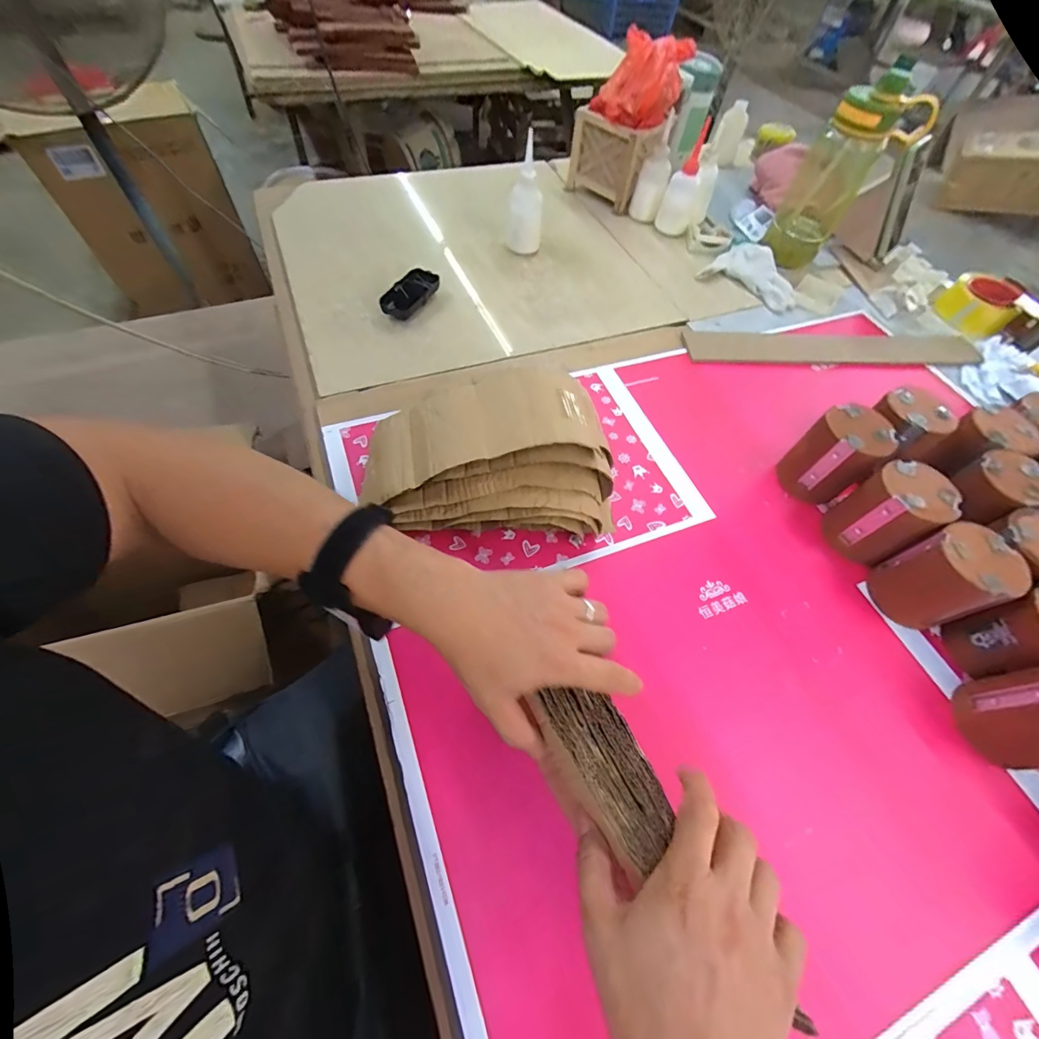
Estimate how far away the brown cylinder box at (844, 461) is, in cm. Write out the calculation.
Edge pixels: (785, 492), (883, 416)
Actual size ≈ 15.2 cm
Size in pixels = sqrt((883 - 785)^2 + (492 - 416)^2) = 124 px
Focal length ≈ 440 px
Distance from the camera = focal length * actual size / size in pixels = 440 * 15.2 / 124 = 53.9 cm
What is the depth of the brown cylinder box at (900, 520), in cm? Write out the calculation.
Edge pixels: (828, 543), (947, 478)
Actual size ≈ 15.4 cm
Size in pixels = sqrt((947 - 828)^2 + (543 - 478)^2) = 136 px
Distance from the camera = focal length * actual size / size in pixels = 440 * 15.4 / 136 = 49.8 cm
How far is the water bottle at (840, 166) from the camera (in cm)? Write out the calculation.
Edge pixels: (932, 94), (777, 266)
Actual size ≈ 39.4 cm
Size in pixels = sqrt((932 - 777)^2 + (266 - 94)^2) = 232 px
Distance from the camera = focal length * actual size / size in pixels = 440 * 39.4 / 232 = 74.7 cm
